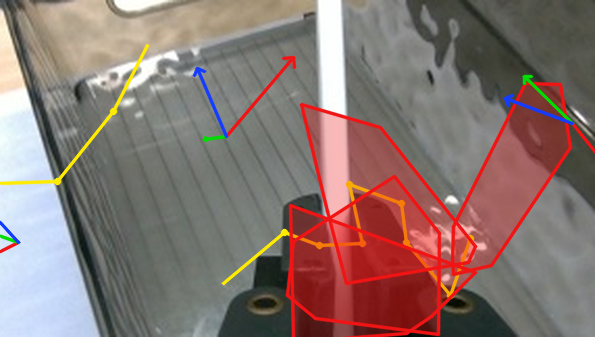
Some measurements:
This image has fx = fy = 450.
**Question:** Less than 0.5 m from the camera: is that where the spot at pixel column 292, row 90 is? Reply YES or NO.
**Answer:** YES.

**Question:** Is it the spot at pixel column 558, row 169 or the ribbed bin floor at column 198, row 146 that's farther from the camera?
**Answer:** The ribbed bin floor at column 198, row 146 is more distant.

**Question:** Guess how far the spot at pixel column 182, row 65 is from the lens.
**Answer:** About 0.246 m from the camera.

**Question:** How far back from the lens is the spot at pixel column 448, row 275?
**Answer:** The depth is 0.190 m.

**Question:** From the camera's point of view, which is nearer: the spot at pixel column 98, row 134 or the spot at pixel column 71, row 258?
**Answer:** the spot at pixel column 71, row 258

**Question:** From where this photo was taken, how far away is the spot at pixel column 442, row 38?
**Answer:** 0.191 m.

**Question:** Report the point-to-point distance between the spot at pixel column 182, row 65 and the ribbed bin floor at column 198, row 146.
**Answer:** roughly 0.055 m

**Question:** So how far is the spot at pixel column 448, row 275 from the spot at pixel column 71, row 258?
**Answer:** It's about 0.160 m.

